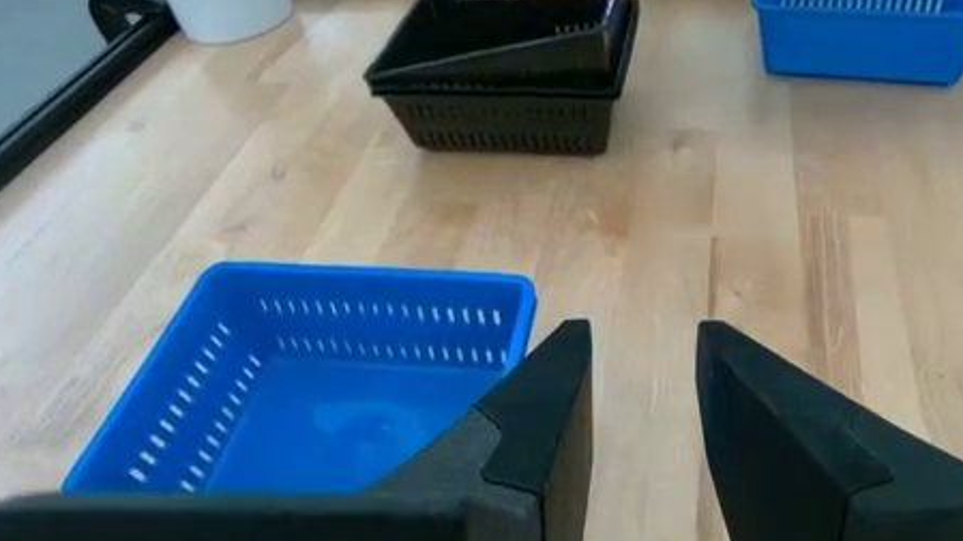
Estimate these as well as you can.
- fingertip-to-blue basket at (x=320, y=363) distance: 27 cm
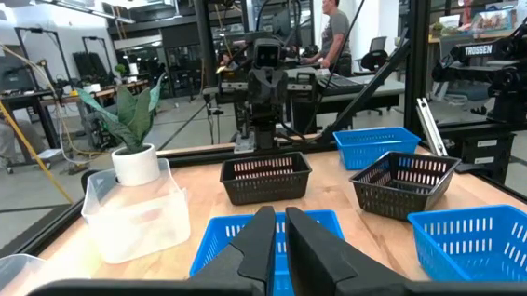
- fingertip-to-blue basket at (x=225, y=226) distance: 28 cm
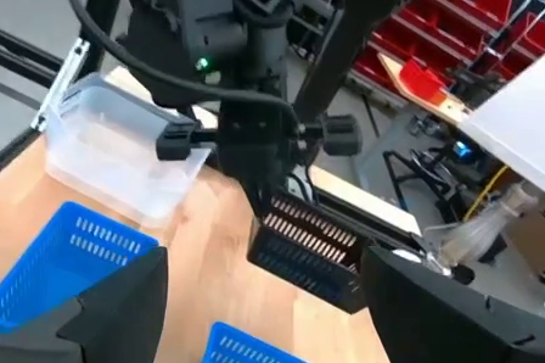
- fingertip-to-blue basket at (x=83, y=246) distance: 37 cm
